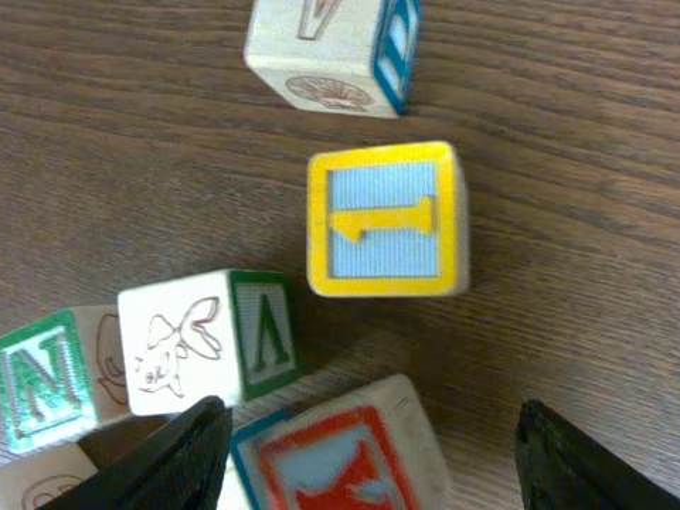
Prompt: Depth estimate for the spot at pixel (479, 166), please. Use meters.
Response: It's 0.117 meters away.

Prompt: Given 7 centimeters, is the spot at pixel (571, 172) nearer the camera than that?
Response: no

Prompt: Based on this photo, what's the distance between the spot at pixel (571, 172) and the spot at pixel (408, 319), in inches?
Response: It's about 2.2 inches.

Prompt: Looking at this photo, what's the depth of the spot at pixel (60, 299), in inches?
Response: Close to 6.3 inches.

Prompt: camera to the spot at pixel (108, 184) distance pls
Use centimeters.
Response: About 15.8 centimeters from the camera.

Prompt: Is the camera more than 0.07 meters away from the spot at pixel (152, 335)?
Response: yes

